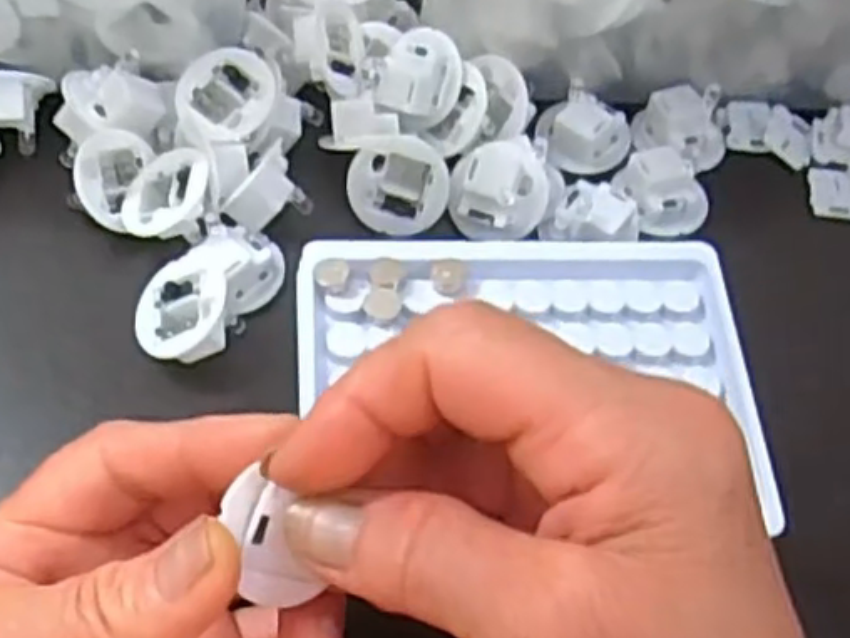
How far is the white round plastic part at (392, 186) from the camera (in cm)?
34.7
